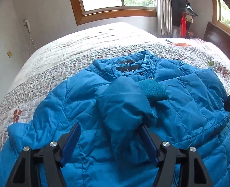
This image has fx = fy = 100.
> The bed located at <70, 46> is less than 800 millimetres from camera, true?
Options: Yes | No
Yes
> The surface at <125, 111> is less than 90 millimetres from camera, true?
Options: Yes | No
No
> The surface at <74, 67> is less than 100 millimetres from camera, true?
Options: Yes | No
No
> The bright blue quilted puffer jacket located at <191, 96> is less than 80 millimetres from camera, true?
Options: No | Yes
No
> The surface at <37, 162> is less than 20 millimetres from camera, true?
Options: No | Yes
No
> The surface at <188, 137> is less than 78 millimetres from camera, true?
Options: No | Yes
No
